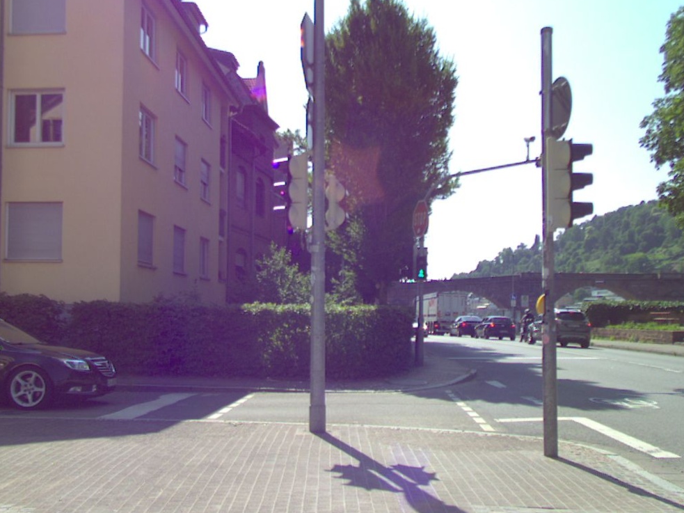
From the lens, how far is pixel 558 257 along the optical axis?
692cm

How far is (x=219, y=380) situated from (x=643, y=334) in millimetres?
26878

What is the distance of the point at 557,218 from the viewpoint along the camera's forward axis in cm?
680

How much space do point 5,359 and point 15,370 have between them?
32 cm

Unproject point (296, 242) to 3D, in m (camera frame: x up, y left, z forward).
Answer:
(0.76, 2.73, 40.58)

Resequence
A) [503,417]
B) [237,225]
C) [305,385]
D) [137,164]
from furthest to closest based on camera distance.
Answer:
[237,225], [137,164], [305,385], [503,417]

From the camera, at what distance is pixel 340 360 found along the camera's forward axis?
1508 cm

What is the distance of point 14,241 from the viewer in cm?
1688

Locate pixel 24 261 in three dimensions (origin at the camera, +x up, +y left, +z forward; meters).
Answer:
(-0.12, 7.91, 16.84)

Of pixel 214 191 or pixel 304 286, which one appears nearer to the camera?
pixel 304 286

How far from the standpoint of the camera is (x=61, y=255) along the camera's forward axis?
1676 centimetres

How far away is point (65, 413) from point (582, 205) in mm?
7604

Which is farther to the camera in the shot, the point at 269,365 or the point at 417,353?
the point at 417,353

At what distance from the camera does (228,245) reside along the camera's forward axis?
28.7 metres

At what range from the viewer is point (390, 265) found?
19.7 metres

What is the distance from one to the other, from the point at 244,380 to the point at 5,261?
699 cm

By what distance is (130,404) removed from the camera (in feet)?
36.8

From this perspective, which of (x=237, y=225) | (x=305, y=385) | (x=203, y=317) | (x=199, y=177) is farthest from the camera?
(x=237, y=225)

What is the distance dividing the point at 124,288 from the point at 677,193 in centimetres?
2348

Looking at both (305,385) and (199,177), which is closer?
(305,385)

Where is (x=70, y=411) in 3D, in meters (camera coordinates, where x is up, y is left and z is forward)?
(-2.30, 4.14, 10.24)

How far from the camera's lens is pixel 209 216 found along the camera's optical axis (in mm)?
25887

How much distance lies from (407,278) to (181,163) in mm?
8294
